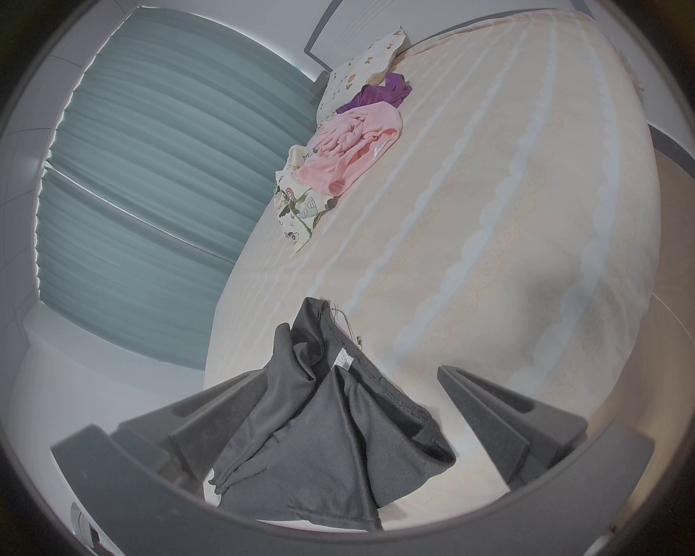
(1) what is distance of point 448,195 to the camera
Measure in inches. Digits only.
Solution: 6.0
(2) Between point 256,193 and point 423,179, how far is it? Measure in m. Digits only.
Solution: 1.601
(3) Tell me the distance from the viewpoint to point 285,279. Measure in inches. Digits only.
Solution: 14.0
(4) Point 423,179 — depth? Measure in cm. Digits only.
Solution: 18.5
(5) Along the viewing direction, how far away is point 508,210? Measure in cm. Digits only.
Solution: 10.6
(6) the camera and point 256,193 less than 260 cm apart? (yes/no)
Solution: Yes.
